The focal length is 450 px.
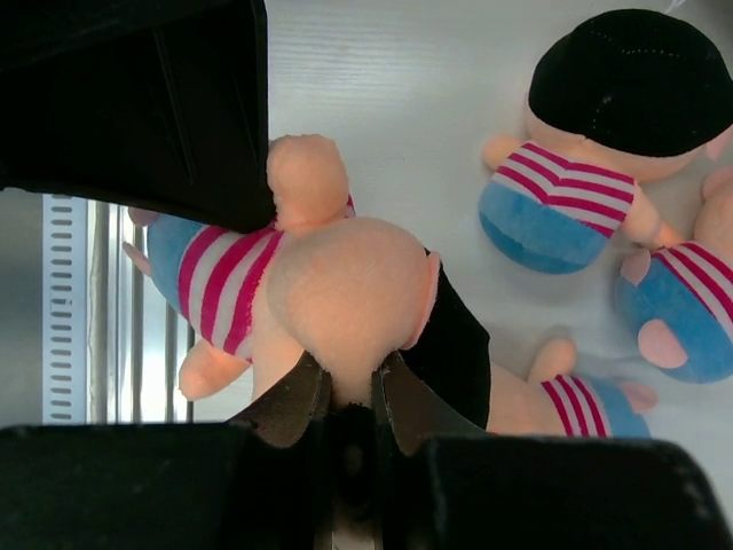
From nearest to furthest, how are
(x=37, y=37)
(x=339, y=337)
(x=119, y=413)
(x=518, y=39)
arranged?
(x=37, y=37), (x=339, y=337), (x=518, y=39), (x=119, y=413)

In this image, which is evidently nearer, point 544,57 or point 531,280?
point 544,57

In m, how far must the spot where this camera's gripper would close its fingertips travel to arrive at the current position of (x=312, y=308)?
0.035

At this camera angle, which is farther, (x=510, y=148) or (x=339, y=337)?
(x=510, y=148)

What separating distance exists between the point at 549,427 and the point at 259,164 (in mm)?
240

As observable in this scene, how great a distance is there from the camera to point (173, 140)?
0.112m

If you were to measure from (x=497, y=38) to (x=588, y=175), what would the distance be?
0.145 meters

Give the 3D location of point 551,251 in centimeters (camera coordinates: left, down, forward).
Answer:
(-11.7, -1.7, 28.3)

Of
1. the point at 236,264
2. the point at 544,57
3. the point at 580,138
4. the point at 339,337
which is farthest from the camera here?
the point at 544,57

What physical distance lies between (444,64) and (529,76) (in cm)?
6.6

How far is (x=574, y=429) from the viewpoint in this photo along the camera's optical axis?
0.931 ft

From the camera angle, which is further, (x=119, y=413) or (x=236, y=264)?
(x=119, y=413)

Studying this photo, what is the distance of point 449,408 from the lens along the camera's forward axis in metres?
0.083

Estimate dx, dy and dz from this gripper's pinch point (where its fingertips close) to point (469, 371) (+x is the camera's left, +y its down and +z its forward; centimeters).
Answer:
(-4.5, 1.7, 3.0)

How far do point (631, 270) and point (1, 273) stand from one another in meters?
0.498

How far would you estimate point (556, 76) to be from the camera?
0.910 feet

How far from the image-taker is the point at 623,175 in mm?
277

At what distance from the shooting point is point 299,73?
356mm

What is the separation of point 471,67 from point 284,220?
0.273 m

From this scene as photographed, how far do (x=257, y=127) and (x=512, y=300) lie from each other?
275 mm

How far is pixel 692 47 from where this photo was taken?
23.9 centimetres

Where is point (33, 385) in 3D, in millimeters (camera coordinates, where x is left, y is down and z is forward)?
(286, 92, 382)

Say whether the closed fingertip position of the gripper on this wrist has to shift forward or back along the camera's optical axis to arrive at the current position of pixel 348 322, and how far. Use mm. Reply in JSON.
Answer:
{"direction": "back", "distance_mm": 34}

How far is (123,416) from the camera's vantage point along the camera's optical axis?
37.7 cm

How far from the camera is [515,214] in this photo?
0.286 m

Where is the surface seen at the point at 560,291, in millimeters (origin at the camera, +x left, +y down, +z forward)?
(-152, 10, 350)

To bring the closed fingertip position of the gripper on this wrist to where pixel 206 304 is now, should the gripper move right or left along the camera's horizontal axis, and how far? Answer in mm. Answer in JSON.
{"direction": "left", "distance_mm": 51}
